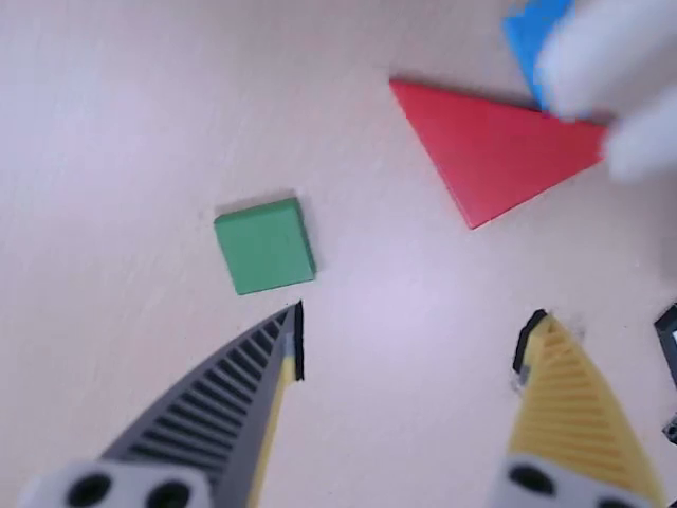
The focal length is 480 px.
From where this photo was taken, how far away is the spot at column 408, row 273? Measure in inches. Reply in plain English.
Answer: Roughly 8.3 in from the viewpoint.
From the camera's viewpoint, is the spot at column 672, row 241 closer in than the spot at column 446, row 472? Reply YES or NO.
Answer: YES
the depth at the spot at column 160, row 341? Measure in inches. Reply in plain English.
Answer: It's 9.5 in away.
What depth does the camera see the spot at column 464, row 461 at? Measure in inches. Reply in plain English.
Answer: Maybe 9.9 in.
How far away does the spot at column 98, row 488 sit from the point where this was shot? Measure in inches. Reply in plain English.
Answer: 2.7 in or so.
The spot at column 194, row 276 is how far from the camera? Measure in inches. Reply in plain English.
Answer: Its depth is about 8.8 in.
